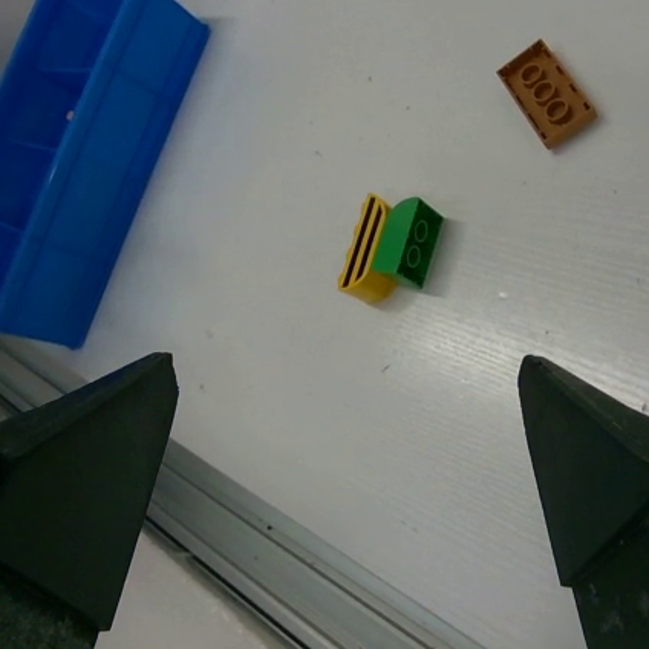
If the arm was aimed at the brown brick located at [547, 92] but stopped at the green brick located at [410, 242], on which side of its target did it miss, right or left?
Left
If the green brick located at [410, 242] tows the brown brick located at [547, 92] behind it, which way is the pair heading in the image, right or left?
Left
